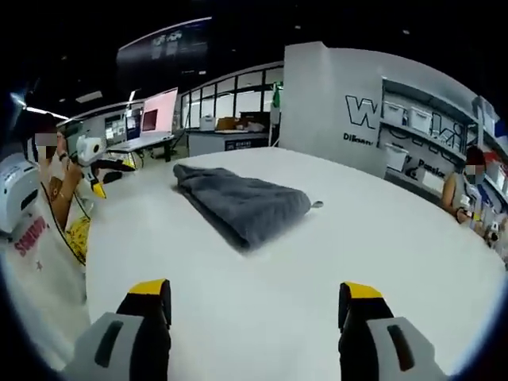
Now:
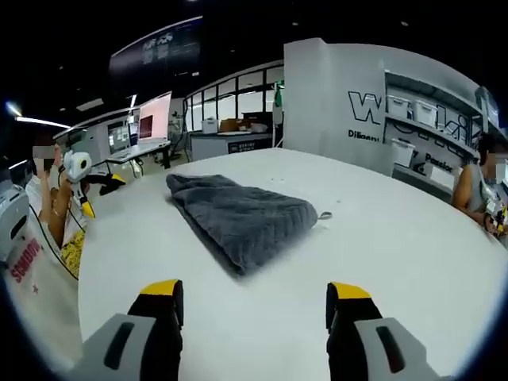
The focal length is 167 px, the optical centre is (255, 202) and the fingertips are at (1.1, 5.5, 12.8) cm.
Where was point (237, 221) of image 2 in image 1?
[241, 205]
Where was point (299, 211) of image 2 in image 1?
[295, 198]
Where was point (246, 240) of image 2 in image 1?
[251, 218]
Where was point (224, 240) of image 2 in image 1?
[231, 219]
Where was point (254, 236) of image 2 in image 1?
[257, 215]
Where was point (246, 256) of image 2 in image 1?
[251, 231]
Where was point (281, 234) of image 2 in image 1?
[280, 215]
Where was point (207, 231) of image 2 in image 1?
[215, 212]
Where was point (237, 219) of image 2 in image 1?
[241, 203]
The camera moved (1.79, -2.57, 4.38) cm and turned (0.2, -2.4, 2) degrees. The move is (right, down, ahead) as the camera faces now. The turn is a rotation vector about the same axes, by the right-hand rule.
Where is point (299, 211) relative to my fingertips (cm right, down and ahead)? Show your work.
In image 1: (295, 198)
Lens distortion: small
Without the rotation = (295, 198) rotated by (-0.2, 2.4, -2) degrees = (302, 197)
Parallax in y = 197 - 211 = -14 px
Pixels from centre = 197 - 202 = -5 px
Depth = (focal length * move down - pixels from centre * move ahead) / parallax = (167 * (-2.57) - (-5) * 4.38) / (-14) = (-429.19 - (-21.9)) / (-14) = -407.29 / (-14) = 29.1 cm
Right of the camera ≈ 7.9 cm
Down from the camera ≈ 1.6 cm
Offset = (right, down, depth) - fingertips = (7.9, 1.6, 29.1) - (1.1, 5.5, 12.8) = (6.8, -3.9, 16.3) cm
Between the fingers? no
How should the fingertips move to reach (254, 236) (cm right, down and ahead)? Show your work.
In image 1: (257, 215)
Lens distortion: small
Without the rotation = (257, 215) rotated by (-0.2, 2.4, -2) degrees = (264, 215)
Parallax in y = 215 - 236 = -21 px
Pixels from centre = 215 - 202 = 13 px
Depth = (focal length * move down - pixels from centre * move ahead) / parallax = (167 * (-2.57) - 13 * 4.38) / (-21) = (-429.19 - 56.94) / (-21) = -486.13 / (-21) = 23.1 cm
Right of the camera = (x - centre x) * depth / focal length = (254 - 255) * 23.1 / 167 = -0.1 cm
Down from the camera = (y - centre y) * depth / focal length = (236 - 202) * 23.1 / 167 = 4.7 cm
Offset = (right, down, depth) - fingertips = (-0.1, 4.7, 23.1) - (1.1, 5.5, 12.8) = (-1.2, -0.8, 10.3) cm
Between the fingers? no
